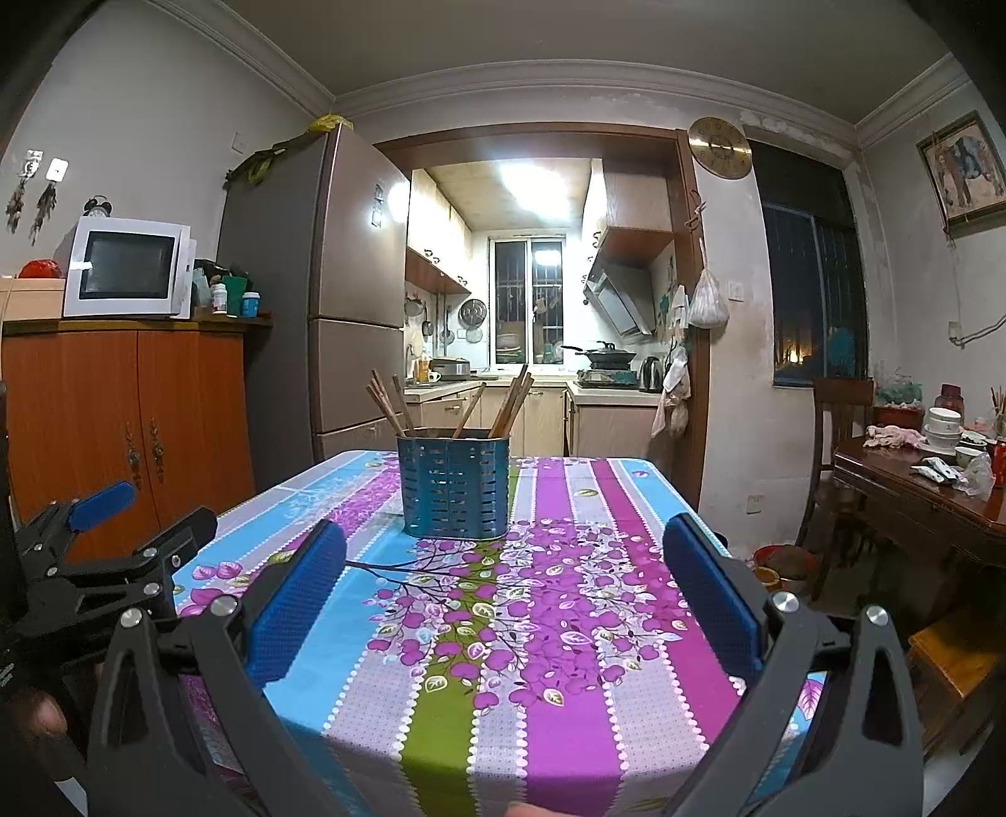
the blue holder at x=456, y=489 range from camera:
492 mm
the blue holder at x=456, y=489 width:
143 mm
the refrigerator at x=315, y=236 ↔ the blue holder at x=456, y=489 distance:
976 mm
